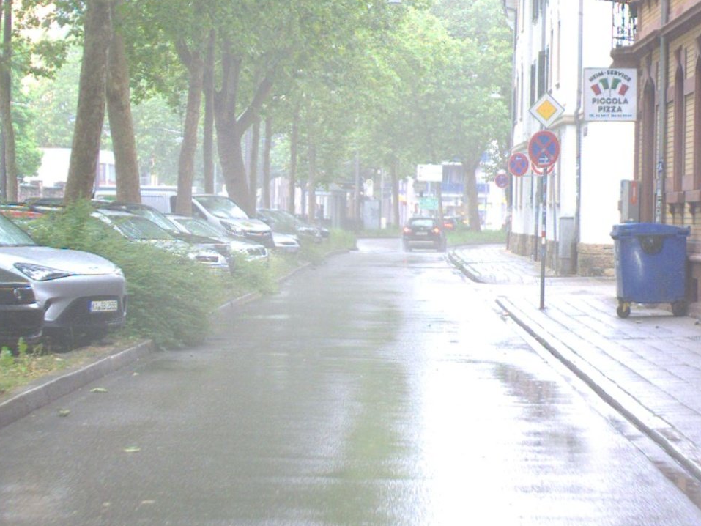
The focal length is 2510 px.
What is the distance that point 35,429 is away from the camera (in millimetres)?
16957

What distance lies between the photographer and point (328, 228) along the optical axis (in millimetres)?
77576

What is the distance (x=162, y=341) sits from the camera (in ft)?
86.8

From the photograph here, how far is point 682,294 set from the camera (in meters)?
35.0

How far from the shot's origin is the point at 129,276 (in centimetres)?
2577

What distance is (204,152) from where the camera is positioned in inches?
2349

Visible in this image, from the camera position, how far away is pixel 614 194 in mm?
57302

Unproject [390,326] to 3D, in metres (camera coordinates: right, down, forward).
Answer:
(0.53, 0.83, 33.12)

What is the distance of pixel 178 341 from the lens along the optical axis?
2698 centimetres

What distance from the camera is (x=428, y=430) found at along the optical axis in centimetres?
3886
